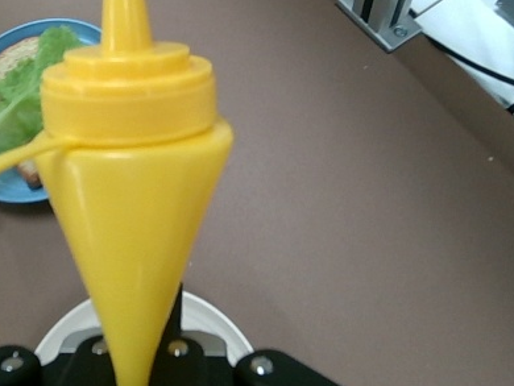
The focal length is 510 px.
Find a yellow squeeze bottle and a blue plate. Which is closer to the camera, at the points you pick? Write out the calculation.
Yellow squeeze bottle: pixel (128, 100), depth ≈ 9.7 cm
Blue plate: pixel (8, 189), depth ≈ 47.6 cm
Comparison: 9.7 < 47.6
Closer to the camera: yellow squeeze bottle
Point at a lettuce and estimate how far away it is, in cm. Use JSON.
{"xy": [8, 123], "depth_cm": 46.4}
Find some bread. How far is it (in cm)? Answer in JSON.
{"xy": [23, 50], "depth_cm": 52.7}
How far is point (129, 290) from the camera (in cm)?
10.4
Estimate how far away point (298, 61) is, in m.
0.501
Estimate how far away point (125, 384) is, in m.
0.111
